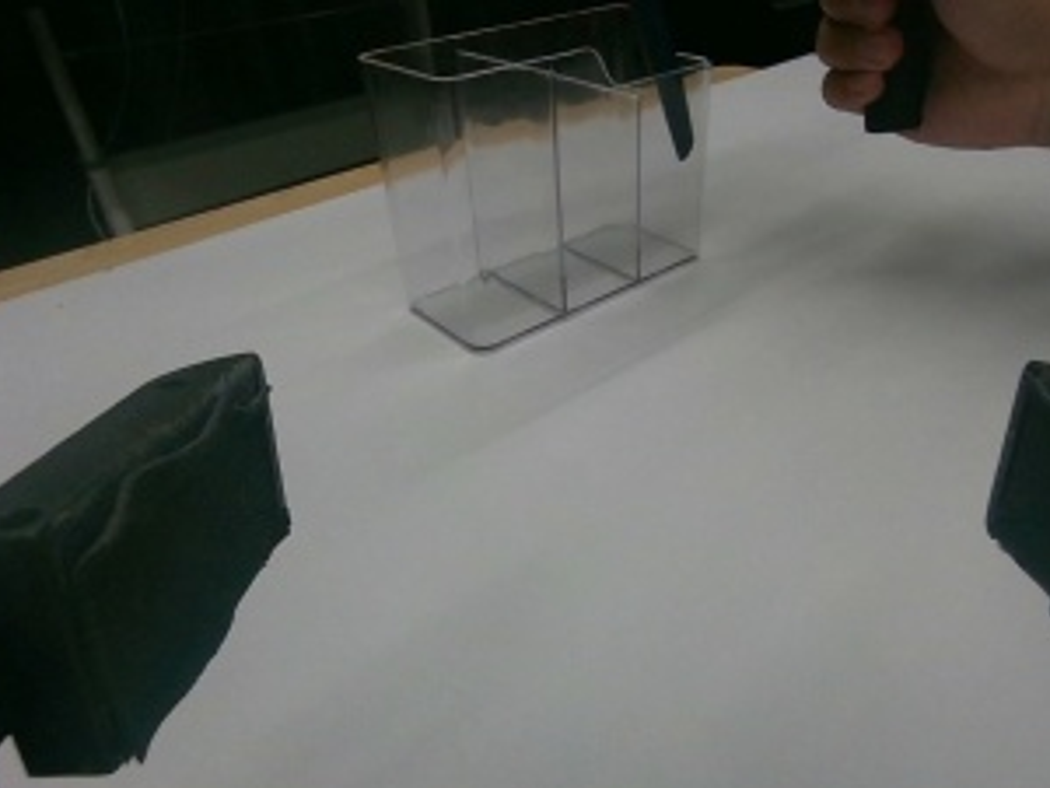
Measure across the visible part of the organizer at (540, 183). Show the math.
Physical size ≈ 13.2 cm
Edge pixels: (389, 207), (702, 148)
Apparent size = sqrt((702 - 389)^2 + (207 - 148)^2) = 319 px
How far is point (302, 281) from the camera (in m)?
0.362
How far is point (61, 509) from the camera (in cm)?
6.1
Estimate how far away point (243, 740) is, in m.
0.169
